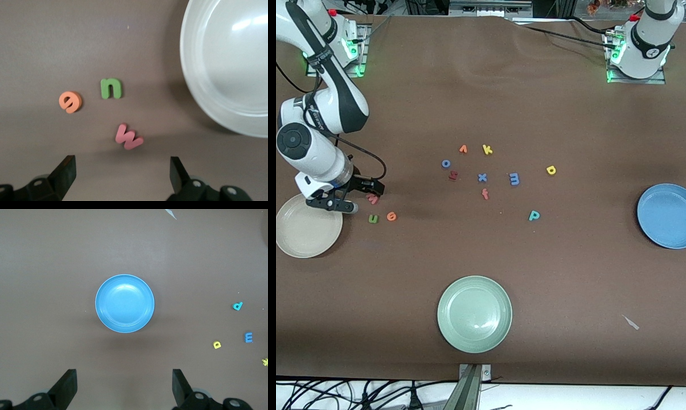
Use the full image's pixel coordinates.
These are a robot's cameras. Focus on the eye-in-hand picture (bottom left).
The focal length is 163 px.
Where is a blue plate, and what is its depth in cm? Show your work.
Position in the image: (124, 303)
Opposite edges: (95, 303), (154, 303)
Apparent size = 154 - 95 = 59 px
Physical size ≈ 19.8 cm
Depth = focal length · physical size / apparent size = 163 · 19.8 / 59 = 54.7 cm
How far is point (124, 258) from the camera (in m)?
0.54
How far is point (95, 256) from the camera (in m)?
0.54
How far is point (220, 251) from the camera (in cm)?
53.5
